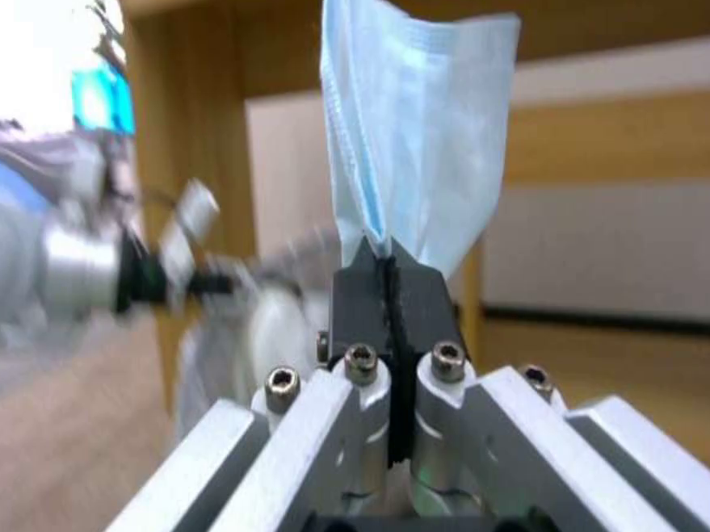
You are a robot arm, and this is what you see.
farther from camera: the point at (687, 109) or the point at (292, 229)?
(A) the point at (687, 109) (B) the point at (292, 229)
B

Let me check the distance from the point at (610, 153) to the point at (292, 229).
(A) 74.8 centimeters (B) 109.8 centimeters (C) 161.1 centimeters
B

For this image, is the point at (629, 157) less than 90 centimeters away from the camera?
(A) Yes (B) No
A

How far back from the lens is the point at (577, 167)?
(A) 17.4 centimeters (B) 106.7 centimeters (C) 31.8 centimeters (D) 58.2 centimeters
D

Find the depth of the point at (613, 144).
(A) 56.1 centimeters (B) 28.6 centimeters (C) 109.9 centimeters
A

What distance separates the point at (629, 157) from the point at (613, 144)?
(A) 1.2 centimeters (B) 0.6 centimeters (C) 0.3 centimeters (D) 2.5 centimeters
D

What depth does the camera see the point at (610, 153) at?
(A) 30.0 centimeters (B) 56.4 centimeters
B

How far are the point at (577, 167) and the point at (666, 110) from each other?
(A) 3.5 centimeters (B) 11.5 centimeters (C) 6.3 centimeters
B

